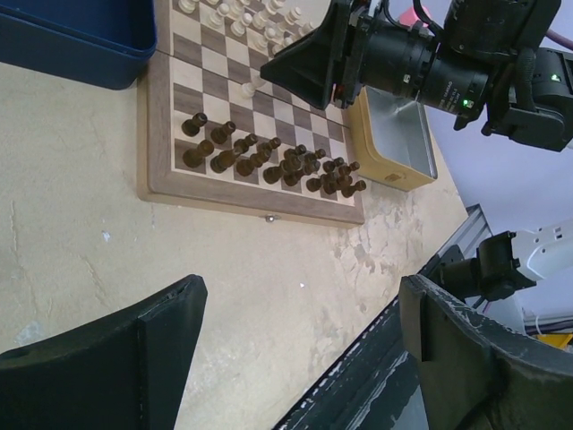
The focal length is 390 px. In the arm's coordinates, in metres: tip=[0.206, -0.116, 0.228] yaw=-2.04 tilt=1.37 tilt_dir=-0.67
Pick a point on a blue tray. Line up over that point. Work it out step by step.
Blue tray: at (80, 42)
Going straight down, the gripper lands at: (114, 344)
Gap right in the picture ≈ -0.091 m
Gap up in the picture ≈ 0.202 m
Picture right, in the arm's axes = (cos(yaw), sin(yaw)) = (cos(-2.04), sin(-2.04)) = (-0.452, -0.892)
Picture up, in the arm's axes = (-sin(yaw), cos(yaw)) = (0.892, -0.452)
Move = gap right × picture right + gap up × picture up = -0.091 × (-0.452, -0.892) + 0.202 × (0.892, -0.452) = (0.221, -0.010) m
Target = tip + move = (0.206, -0.116) + (0.221, -0.010) = (0.427, -0.126) m
Length of the move = √(0.221² + (-0.010)²) = 0.221 m
Lined up before moving (within 0.02 m)? 0.221 ≥ 0.02, so no
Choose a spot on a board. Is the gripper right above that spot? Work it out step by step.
Board: at (206, 62)
Going straight down, the gripper lands at: (114, 344)
Gap right in the picture ≈ 0.014 m
Gap up in the picture ≈ 0.283 m
Picture right, in the arm's axes = (cos(yaw), sin(yaw)) = (cos(-2.04), sin(-2.04)) = (-0.452, -0.892)
Picture up, in the arm's axes = (-sin(yaw), cos(yaw)) = (0.892, -0.452)
Move = gap right × picture right + gap up × picture up = 0.014 × (-0.452, -0.892) + 0.283 × (0.892, -0.452) = (0.246, -0.140) m
Target = tip + move = (0.206, -0.116) + (0.246, -0.140) = (0.452, -0.256) m
Length of the move = √(0.246² + (-0.140)²) = 0.283 m
Lined up (within 0.02 m)? 0.283 ≥ 0.02, so no
